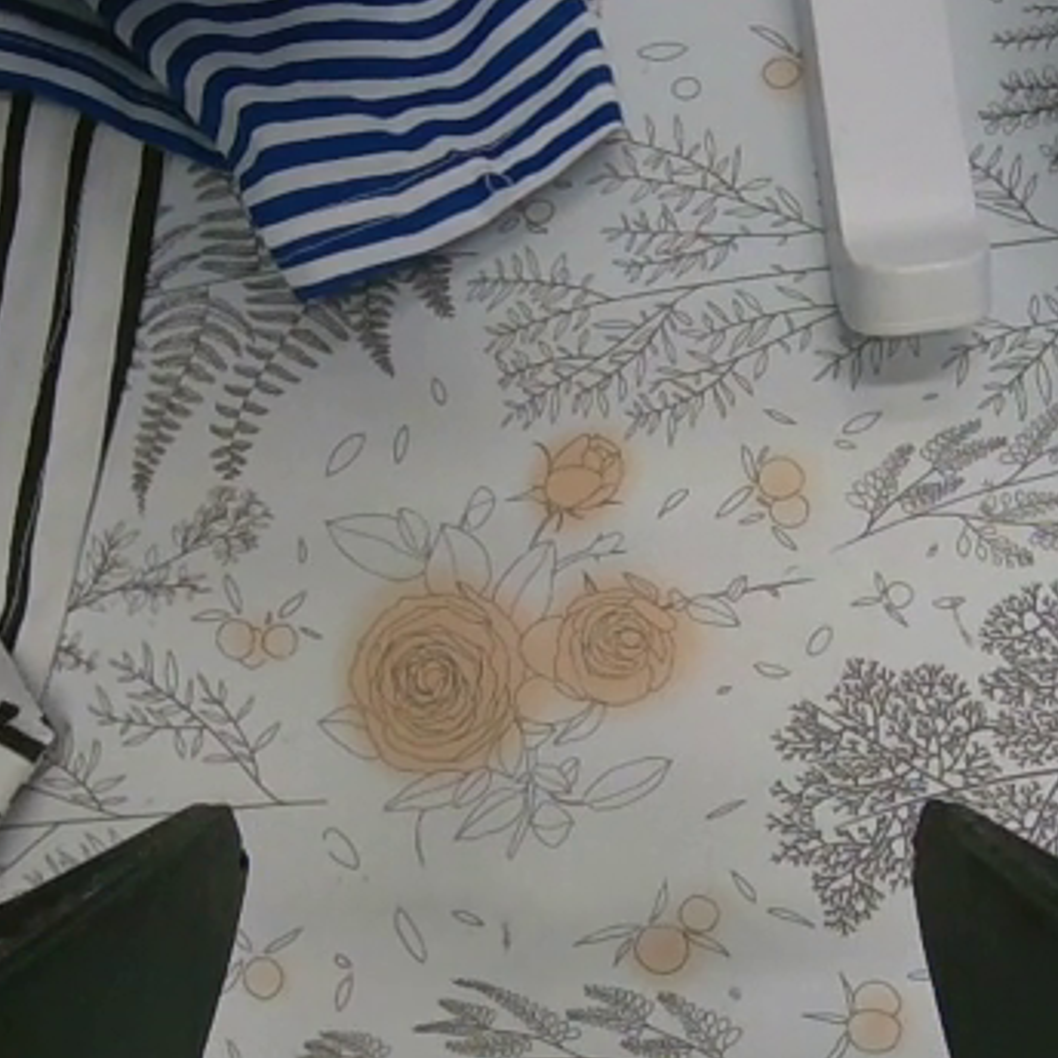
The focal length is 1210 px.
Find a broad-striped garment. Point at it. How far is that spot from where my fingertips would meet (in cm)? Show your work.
Where the fingertips would meet: pixel (574, 836), depth ≈ 14.9 cm
Broad-striped garment: pixel (389, 84), depth ≈ 27.6 cm
Ahead = object depth - fingertip depth = 27.6 - 14.9 = 12.7 cm
Right of the fingertips ≈ -4.4 cm
Down from the fingertips ≈ -15.6 cm
Distance = √(ahead² + right² + down²) = √(12.7² + (-4.4)² + (-15.6)²) = 20.6 cm
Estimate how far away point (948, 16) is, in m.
0.277
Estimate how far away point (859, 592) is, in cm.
26.5
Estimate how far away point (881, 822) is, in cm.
25.9
